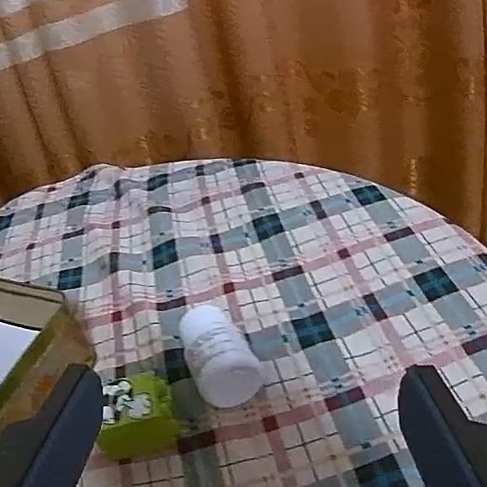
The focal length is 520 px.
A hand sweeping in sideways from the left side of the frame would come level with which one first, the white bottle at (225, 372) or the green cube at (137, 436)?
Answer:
The green cube.
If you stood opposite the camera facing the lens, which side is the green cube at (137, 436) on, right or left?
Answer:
Right.
